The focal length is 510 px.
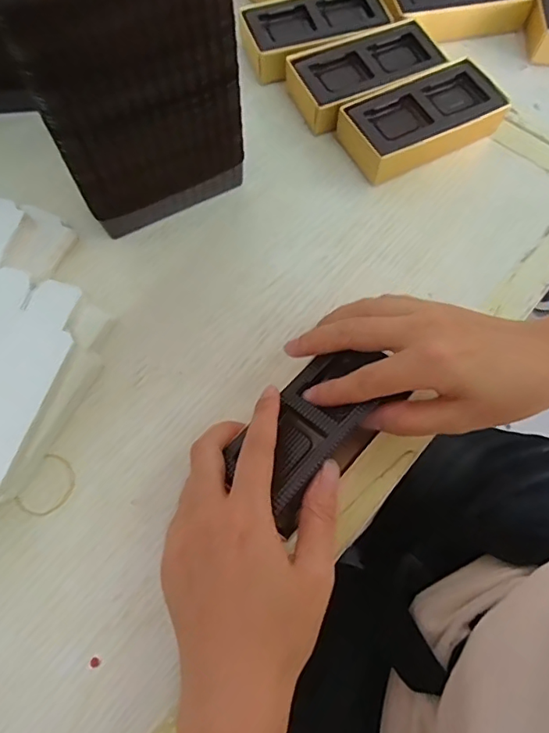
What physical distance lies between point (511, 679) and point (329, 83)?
403 mm

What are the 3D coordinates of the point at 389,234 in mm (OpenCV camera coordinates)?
(83, -96, 360)

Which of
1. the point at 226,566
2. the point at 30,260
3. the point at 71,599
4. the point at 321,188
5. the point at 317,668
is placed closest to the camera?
the point at 226,566

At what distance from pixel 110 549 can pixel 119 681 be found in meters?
0.065

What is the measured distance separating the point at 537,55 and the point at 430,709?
0.504 m

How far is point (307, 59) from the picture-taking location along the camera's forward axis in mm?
377

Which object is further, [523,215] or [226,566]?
[523,215]

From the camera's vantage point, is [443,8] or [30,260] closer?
[30,260]

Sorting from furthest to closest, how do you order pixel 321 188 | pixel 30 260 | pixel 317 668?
pixel 317 668
pixel 321 188
pixel 30 260

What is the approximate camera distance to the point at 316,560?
0.246m

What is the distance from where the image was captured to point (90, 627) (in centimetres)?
28.7

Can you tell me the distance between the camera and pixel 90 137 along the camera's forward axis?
275mm

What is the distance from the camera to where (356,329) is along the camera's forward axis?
0.271m

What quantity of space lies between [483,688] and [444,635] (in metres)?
0.071

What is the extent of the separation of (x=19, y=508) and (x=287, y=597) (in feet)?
0.571

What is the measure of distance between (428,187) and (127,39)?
0.770 feet

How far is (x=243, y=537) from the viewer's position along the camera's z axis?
0.240 m

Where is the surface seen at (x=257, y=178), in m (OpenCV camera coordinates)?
(-0.013, -0.146, 0.380)

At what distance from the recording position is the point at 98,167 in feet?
0.964

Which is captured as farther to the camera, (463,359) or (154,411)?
(154,411)

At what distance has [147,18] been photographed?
0.763 ft

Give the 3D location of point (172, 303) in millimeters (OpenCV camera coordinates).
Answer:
(-70, -44, 344)

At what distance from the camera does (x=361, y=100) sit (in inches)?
14.36
